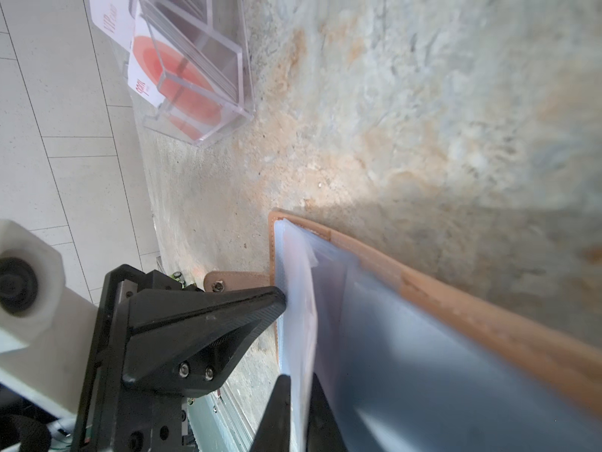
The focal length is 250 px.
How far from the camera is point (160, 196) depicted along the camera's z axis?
18.54 inches

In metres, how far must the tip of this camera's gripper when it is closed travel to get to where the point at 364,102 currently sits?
0.099

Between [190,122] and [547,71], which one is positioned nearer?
[547,71]

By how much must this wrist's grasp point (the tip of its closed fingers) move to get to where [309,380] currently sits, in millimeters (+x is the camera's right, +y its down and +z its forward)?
(5, -6, -7)

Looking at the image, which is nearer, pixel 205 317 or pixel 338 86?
pixel 338 86

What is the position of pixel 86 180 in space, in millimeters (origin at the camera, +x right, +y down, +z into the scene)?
(-495, -97, 575)

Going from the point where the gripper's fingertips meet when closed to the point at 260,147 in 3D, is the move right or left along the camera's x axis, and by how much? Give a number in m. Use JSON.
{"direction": "left", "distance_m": 0.023}

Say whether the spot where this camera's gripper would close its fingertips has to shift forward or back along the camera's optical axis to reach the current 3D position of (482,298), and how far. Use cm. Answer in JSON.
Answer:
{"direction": "back", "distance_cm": 2.1}

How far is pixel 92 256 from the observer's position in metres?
0.612

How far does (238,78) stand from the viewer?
146 mm

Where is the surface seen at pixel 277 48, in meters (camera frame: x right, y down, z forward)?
(-0.012, -0.079, 0.126)

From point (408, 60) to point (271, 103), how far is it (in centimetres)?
7.7

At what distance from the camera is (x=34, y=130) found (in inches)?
20.14

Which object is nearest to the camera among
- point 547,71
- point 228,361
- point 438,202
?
point 547,71

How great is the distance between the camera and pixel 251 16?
0.139m

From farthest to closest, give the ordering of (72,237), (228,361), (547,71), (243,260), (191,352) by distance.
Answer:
(72,237)
(243,260)
(228,361)
(191,352)
(547,71)

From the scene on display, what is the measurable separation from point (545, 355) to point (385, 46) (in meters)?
0.091

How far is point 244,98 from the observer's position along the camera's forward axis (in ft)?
0.485

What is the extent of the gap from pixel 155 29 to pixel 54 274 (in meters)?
0.114

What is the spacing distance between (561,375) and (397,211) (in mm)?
55

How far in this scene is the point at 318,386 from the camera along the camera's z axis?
82 millimetres

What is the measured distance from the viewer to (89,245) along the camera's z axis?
603 mm

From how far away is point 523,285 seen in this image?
64 mm

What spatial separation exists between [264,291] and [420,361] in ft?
0.300

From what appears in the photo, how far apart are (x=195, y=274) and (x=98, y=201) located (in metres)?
0.422

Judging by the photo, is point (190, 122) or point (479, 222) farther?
point (190, 122)

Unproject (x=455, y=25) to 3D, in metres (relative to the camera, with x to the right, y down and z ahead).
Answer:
(0.039, -0.047, 0.068)
